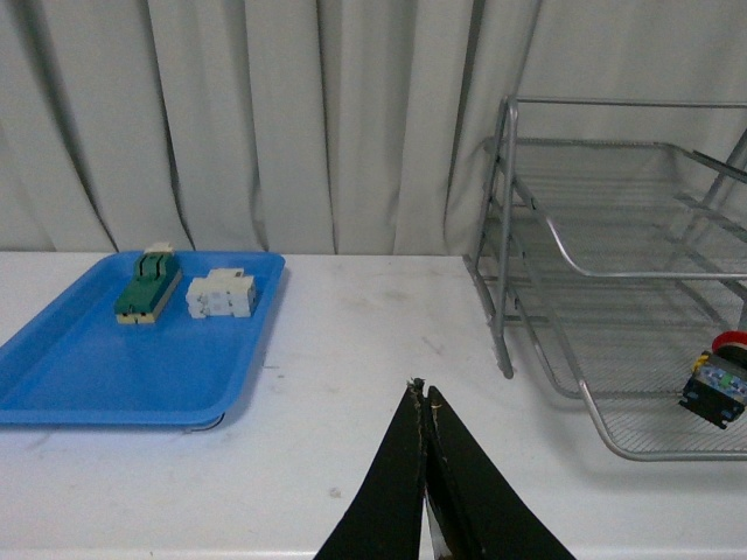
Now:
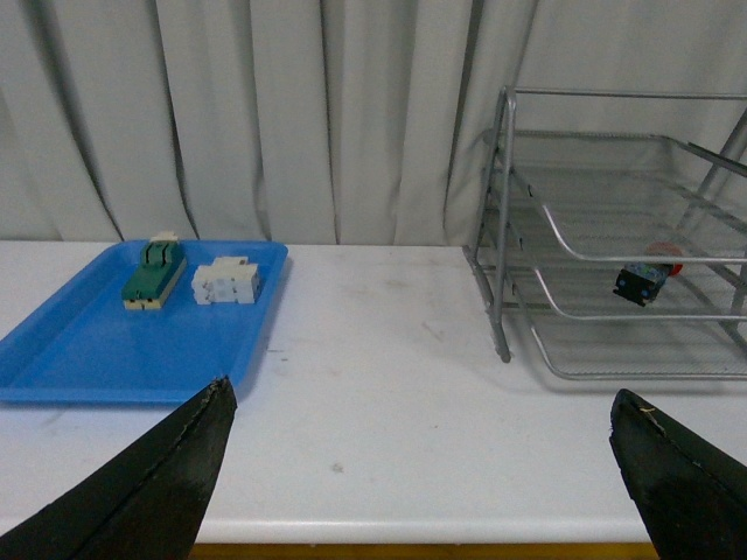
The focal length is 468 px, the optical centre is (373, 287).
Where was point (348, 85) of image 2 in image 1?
[346, 93]
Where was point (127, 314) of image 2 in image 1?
[120, 329]
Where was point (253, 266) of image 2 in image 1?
[249, 278]
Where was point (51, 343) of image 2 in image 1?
[41, 359]
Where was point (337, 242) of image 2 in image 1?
[336, 251]
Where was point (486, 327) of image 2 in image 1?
[487, 341]
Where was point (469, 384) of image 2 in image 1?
[471, 402]
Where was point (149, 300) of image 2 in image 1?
[143, 314]
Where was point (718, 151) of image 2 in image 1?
[724, 159]
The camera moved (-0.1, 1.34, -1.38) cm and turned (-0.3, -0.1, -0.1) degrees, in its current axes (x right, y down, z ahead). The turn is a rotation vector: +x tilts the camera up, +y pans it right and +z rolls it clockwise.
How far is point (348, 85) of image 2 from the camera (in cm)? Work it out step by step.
Same point in image 1: (346, 93)
Lens distortion: small
Corrected for the turn = (346, 93) rotated by (0.3, 0.1, 0.1) degrees = (347, 90)
Disparity in y = 90 - 85 = 5 px, too small to triangulate
Estimated depth ≈ 60.0 cm
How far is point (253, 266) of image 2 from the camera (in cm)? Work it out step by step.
Same point in image 1: (249, 278)
Lens distortion: small
Corrected for the turn = (249, 278) rotated by (0.3, 0.1, 0.1) degrees = (250, 275)
Disparity in y = 275 - 266 = 9 px, too small to triangulate
Estimated depth ≈ 61.2 cm
